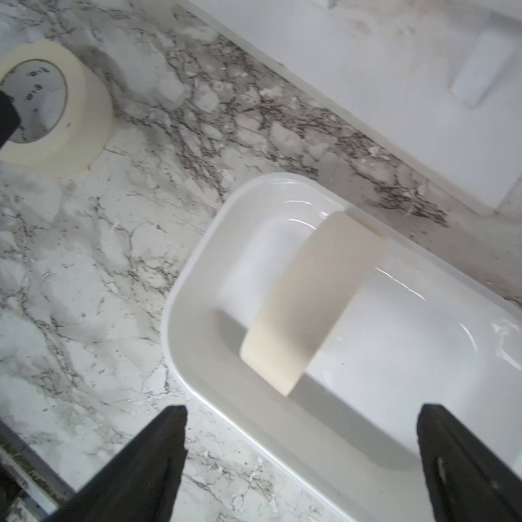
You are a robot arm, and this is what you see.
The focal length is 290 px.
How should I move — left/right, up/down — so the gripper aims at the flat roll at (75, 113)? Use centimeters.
left 20.5, then up 8.0
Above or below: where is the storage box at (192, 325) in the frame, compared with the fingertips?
above
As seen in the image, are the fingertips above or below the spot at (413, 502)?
above
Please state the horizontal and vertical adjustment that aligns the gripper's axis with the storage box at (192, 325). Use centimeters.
left 8.9, then down 6.3
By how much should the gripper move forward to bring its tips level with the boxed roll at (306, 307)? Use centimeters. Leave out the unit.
6.0
